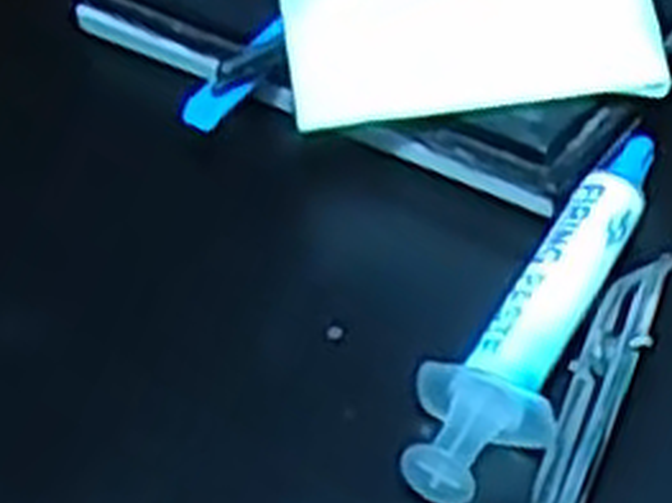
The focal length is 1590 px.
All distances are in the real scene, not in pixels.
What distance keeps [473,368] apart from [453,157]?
74 mm

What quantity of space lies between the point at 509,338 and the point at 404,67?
0.285 feet

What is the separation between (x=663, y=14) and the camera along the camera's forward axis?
40.9 centimetres

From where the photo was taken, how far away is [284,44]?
1.310ft

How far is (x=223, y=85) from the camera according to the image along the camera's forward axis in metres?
0.394

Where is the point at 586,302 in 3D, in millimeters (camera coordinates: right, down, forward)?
(56, 12, 354)

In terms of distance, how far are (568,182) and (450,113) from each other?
0.033 meters

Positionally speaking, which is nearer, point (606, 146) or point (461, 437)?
point (461, 437)

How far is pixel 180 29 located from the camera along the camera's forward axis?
43.0cm

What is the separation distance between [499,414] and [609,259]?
54 mm

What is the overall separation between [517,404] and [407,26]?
116mm

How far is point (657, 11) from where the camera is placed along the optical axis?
40.5cm

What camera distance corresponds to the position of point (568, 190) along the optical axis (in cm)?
38.0

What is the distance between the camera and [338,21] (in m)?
0.407

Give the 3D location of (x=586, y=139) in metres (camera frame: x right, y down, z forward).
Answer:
(0.062, -0.028, 0.389)

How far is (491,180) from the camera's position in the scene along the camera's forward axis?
39.0cm

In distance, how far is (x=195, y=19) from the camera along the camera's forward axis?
42.9 cm

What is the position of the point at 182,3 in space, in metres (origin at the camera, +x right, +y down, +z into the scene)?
(-0.041, -0.066, 0.431)
